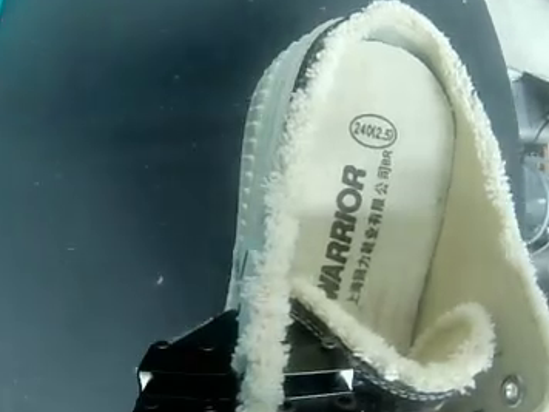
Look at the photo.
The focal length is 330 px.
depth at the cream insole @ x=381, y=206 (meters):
0.121
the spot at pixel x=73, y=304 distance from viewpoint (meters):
0.156
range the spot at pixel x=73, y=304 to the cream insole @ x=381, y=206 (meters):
0.169
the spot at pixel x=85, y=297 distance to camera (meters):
0.157
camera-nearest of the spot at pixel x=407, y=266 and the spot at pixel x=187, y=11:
spot at pixel x=407, y=266
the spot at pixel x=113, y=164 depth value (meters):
0.158
